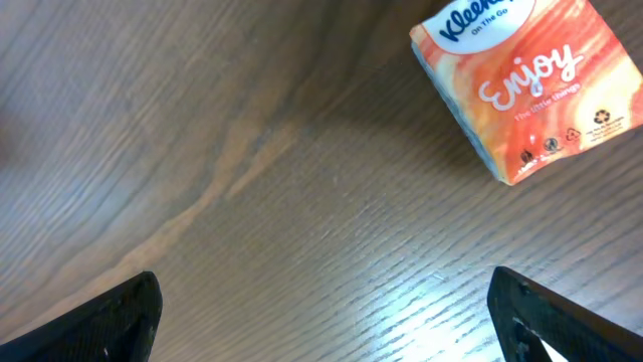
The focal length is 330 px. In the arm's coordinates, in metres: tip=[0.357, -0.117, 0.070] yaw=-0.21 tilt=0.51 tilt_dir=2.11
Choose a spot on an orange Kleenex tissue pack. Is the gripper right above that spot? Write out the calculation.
Orange Kleenex tissue pack: at (529, 66)
Going straight down, the gripper lands at: (375, 237)
Error right in the image ≈ 0.060 m
Error up in the image ≈ 0.072 m
Image right, in the arm's axes = (cos(yaw), sin(yaw)) = (cos(-0.21), sin(-0.21)) = (0.978, -0.208)
Image up, in the arm's axes = (-sin(yaw), cos(yaw)) = (0.208, 0.978)
Move = error right · image right + error up · image up = 0.060 · (0.978, -0.208) + 0.072 · (0.208, 0.978) = (0.074, 0.058) m
Goal = tip + move = (0.357, -0.117) + (0.074, 0.058) = (0.431, -0.059) m
Length of the move = √(0.074² + 0.058²) = 0.094 m
Lined up (within 0.02 m)? 0.094 ≥ 0.02, so no
